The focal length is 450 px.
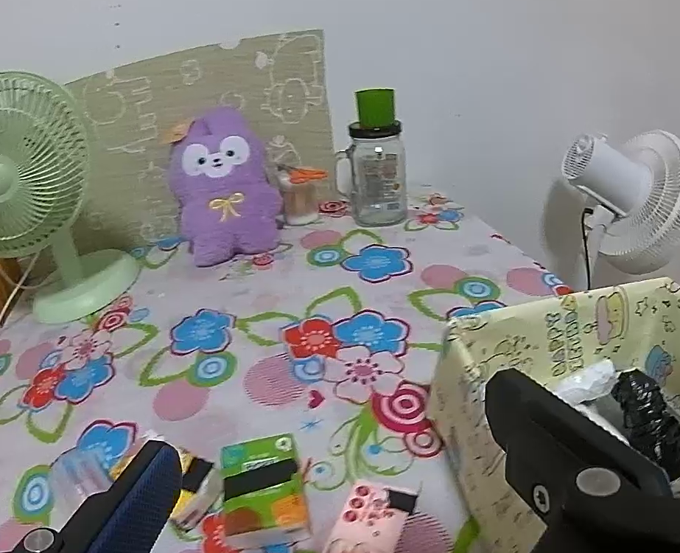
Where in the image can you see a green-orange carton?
(263, 490)

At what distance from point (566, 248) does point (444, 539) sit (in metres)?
0.878

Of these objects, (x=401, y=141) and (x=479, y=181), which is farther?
(x=479, y=181)

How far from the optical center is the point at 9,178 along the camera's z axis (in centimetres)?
37.7

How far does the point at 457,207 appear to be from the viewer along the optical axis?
0.675 metres

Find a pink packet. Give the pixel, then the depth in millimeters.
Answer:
(362, 538), 237 millimeters

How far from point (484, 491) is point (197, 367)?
0.948 ft

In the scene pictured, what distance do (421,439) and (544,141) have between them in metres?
0.722

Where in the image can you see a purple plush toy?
(222,195)

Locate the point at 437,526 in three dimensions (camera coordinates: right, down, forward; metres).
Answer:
(0.060, 0.154, 0.246)

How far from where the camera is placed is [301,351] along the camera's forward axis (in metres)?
0.414

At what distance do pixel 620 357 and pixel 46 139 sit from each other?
1.882ft

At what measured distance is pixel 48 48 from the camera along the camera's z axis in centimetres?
50.7

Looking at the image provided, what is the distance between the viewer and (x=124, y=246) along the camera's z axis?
683mm

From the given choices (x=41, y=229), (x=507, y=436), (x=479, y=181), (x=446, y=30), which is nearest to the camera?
(x=507, y=436)

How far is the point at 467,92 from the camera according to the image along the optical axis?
728 mm

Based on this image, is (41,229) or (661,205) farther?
(661,205)

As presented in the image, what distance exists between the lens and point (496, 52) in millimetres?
704

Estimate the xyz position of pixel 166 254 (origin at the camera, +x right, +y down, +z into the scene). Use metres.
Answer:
(-0.258, -0.035, 0.641)

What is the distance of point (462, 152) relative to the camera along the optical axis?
779 millimetres

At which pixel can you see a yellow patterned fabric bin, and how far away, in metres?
(561, 332), 0.279 metres
